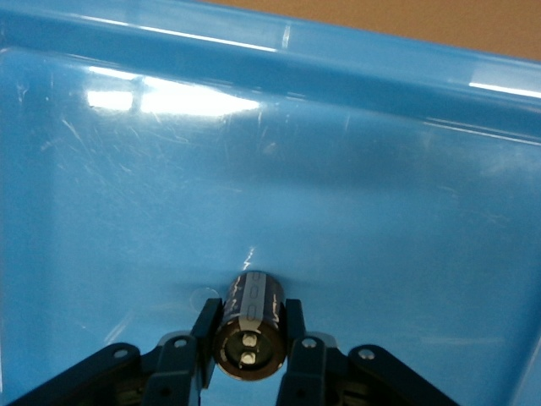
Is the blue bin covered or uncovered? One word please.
Uncovered
Can you tell how far the capacitor at x=250, y=325 is from the camera? Answer in cm. Number only.
12
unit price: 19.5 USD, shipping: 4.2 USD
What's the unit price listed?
19.5 USD
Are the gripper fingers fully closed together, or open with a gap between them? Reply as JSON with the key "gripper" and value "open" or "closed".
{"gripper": "open"}
closest to cam between the blue tray at x=354, y=68 and the spot at x=274, y=118?
blue tray at x=354, y=68
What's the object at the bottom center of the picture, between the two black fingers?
It's a dark cylindrical capacitor with a grey stripe and two metal terminals on its end.
Can you measure the blue tray at x=354, y=68 to the spot at x=37, y=156? Answer in cm. Number only.
15
